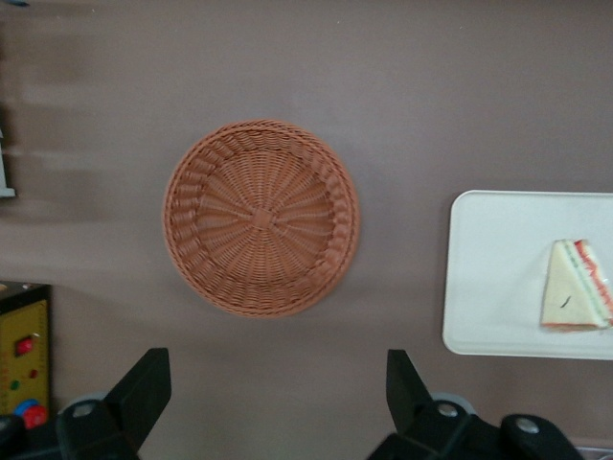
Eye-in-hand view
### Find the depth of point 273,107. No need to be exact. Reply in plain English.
I'd say 0.58 metres.

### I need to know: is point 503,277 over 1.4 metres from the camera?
no

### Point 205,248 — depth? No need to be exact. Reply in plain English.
Around 0.60 metres.

